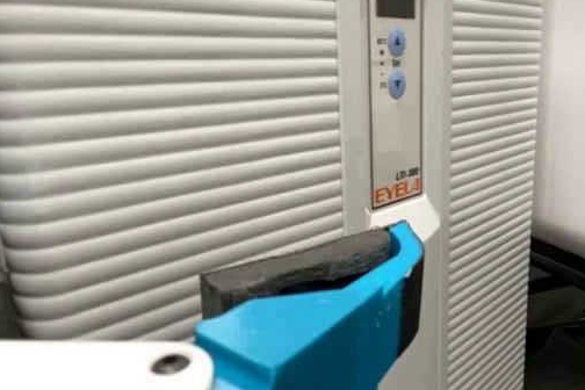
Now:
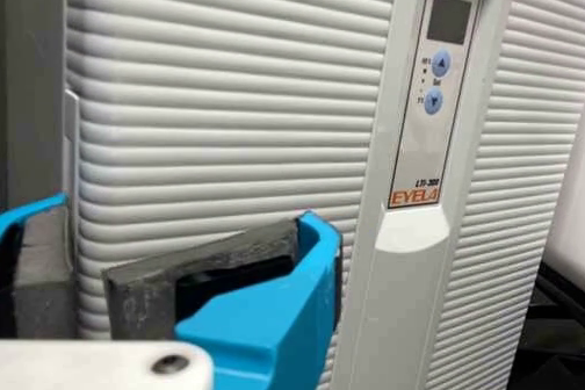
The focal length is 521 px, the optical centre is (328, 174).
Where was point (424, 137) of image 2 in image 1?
[394, 125]
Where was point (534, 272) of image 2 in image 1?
[527, 246]
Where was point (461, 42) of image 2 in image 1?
[412, 16]
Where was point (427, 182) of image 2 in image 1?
[407, 173]
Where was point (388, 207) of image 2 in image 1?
[372, 207]
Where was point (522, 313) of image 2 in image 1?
[524, 292]
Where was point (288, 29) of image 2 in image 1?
[225, 25]
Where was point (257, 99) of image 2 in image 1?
[204, 111]
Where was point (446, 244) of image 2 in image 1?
[439, 235]
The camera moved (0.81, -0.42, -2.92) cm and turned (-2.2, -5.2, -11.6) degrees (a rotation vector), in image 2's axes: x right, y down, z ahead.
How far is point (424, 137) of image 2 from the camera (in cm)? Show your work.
Same point in image 1: (394, 125)
Lens distortion: small
Corrected for the turn = (394, 125) rotated by (2.2, 5.2, 11.6) degrees = (454, 123)
Parallax in x = 454 − 424 = 30 px
Pixels from centre = 454 − 328 = 126 px
Depth = (focal length × move right − pixels from centre × move ahead) ÷ parallax = (521 × 0.81 − 126 × (-2.92)) ÷ 30 = (422.01 − (-367.92)) ÷ 30 = 789.93 ÷ 30 = 26.3 cm
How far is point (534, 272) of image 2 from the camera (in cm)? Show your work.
Same point in image 1: (527, 246)
Lens distortion: small
Corrected for the turn = (527, 246) rotated by (2.2, 5.2, 11.6) degrees = (564, 273)
Parallax in x = 564 − 534 = 30 px
Pixels from centre = 564 − 328 = 236 px
Depth = (focal length × move right − pixels from centre × move ahead) ÷ parallax = (521 × 0.81 − 236 × (-2.92)) ÷ 30 = (422.01 − (-689.12)) ÷ 30 = 1111.13 ÷ 30 = 37.0 cm
